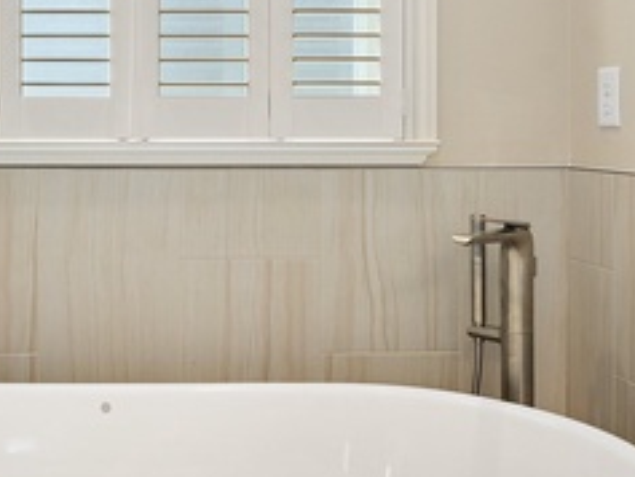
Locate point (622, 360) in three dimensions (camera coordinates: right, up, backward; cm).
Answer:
(58, -23, -218)

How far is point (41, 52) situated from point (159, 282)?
0.55m

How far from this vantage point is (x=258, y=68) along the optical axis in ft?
7.28

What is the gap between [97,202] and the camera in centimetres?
219

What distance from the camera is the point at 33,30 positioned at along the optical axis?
7.00 feet

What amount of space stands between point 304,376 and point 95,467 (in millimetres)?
505

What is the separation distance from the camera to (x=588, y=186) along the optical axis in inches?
90.1

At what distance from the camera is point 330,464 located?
2070 millimetres

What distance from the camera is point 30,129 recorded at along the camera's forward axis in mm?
2149

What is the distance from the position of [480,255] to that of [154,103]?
2.42 feet

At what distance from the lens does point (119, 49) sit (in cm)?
217

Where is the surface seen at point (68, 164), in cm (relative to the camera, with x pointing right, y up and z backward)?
(-52, 15, -216)

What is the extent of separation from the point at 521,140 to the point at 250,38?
2.05ft

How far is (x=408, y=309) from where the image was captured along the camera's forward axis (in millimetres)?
2330

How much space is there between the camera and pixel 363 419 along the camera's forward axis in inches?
81.9

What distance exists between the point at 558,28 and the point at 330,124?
1.76ft

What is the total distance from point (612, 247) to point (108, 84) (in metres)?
1.07

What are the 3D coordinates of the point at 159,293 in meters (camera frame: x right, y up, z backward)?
(-0.34, -0.12, -2.23)
